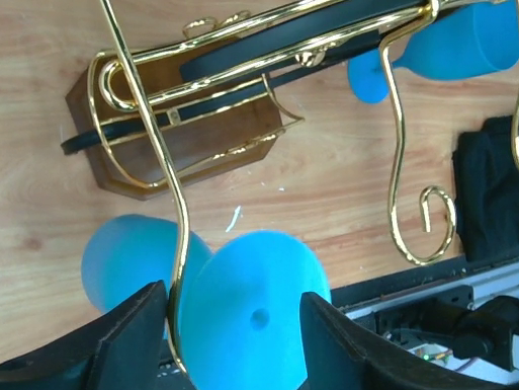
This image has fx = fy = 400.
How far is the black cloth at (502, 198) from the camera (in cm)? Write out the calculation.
Real span ≈ 20.8 cm
Edge pixels: (498, 118), (506, 252)
Span in pixels = √((506 − 498)² + (252 − 118)²) = 134 px
Depth = focal length × real span / span in pixels = 400 × 20.8 / 134 = 62.1 cm
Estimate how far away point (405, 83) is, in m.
0.533
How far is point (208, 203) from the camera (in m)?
0.436
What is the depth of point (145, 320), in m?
0.120
